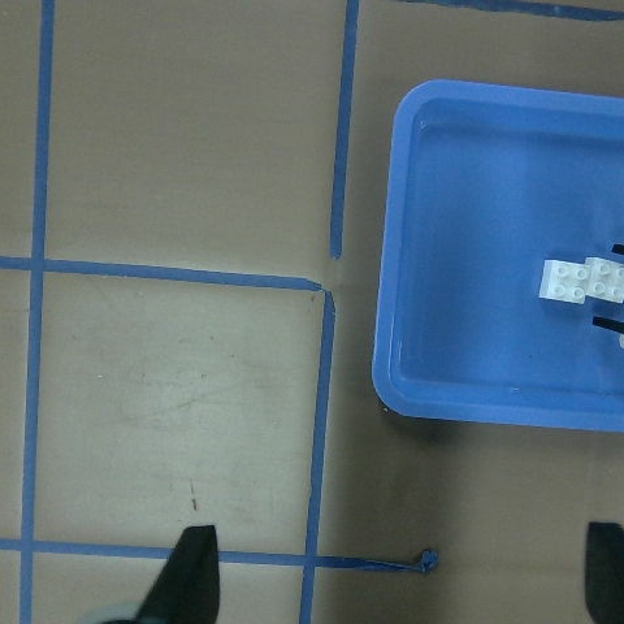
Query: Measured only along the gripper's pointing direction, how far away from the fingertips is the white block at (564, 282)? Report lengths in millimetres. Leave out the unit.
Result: 343
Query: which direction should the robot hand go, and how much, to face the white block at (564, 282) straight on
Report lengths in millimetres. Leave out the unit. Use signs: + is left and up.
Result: -154, 45
